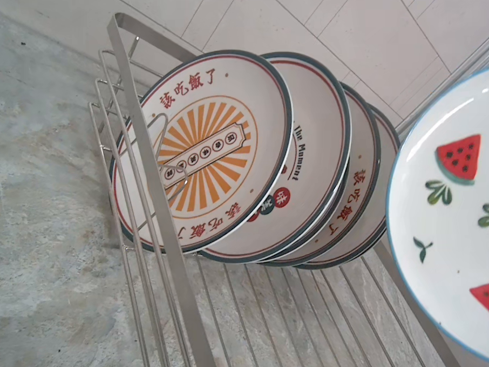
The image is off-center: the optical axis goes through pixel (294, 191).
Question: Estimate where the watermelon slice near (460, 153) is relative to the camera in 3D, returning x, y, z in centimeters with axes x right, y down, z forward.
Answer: [13.8, -4.4, 27.5]

